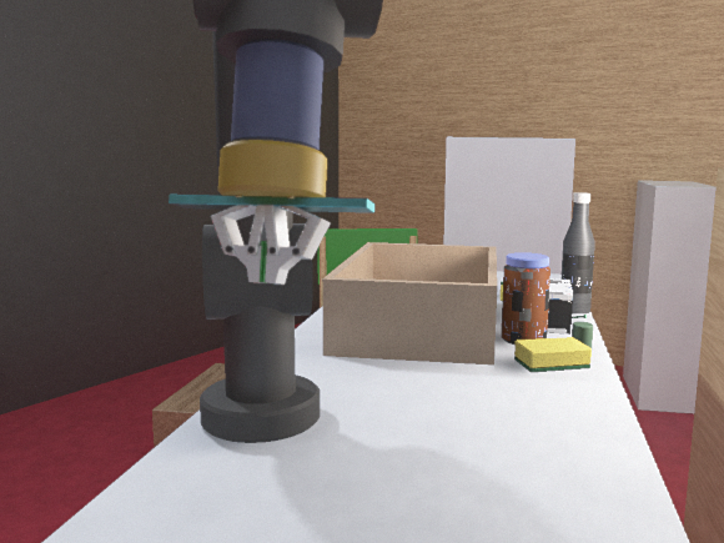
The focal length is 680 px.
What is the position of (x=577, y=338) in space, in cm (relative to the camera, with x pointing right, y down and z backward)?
(33.7, 10.6, -104.7)

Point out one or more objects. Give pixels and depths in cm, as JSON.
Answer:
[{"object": "bottle", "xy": [579, 255], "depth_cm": 127.2}, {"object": "jar", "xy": [524, 297], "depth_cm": 107.2}, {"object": "box", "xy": [559, 306], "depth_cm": 115.3}, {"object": "sponge", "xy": [552, 355], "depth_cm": 96.6}]

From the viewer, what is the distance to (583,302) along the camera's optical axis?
1.29 m

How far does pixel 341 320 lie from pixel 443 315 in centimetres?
15.5

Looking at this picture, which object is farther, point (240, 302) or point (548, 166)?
point (548, 166)

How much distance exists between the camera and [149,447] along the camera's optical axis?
9.109 ft

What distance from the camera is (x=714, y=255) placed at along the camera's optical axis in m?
1.57

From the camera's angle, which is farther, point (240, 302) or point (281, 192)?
point (240, 302)

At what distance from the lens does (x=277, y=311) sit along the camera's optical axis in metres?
0.76

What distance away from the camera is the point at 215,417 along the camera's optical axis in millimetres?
757

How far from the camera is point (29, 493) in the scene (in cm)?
243.4

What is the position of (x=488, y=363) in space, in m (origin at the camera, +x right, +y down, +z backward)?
(0.188, 0.137, -1.002)

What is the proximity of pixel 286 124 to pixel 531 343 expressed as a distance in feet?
2.25

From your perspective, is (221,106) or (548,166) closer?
(221,106)

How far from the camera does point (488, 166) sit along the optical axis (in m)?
2.83

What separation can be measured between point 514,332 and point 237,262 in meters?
0.53

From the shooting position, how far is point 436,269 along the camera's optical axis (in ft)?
4.47

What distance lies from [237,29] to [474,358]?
697 mm
